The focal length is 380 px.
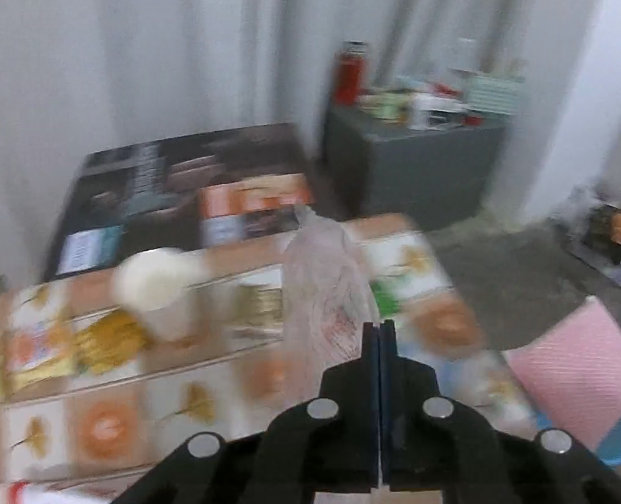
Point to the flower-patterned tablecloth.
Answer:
[115, 420]

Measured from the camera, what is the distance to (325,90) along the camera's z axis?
1.04 m

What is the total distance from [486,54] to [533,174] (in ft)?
1.57

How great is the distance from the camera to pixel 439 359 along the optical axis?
1.249 ft

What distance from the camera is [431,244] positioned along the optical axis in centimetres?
119.1

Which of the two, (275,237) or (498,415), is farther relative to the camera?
(275,237)

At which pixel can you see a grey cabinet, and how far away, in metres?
[421, 164], 1.009 metres

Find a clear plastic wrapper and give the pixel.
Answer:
[323,286]

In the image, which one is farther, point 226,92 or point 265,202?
point 226,92

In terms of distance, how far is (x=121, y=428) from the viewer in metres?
0.31

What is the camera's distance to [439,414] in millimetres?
77

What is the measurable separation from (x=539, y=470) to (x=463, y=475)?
0.02 m

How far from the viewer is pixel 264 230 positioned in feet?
1.99

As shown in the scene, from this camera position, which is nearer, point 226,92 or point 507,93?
point 226,92

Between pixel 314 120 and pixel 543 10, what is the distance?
0.89 meters

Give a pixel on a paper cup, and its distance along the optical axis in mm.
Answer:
(158, 286), 352 mm

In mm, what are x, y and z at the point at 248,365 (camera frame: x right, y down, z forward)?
(-66, 116, 373)

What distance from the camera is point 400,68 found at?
1166 millimetres

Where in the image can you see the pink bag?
[579, 371]

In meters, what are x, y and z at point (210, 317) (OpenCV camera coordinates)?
(-0.114, 0.074, 0.413)

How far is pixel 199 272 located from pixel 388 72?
1043 mm

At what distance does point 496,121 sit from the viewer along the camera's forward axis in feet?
3.49
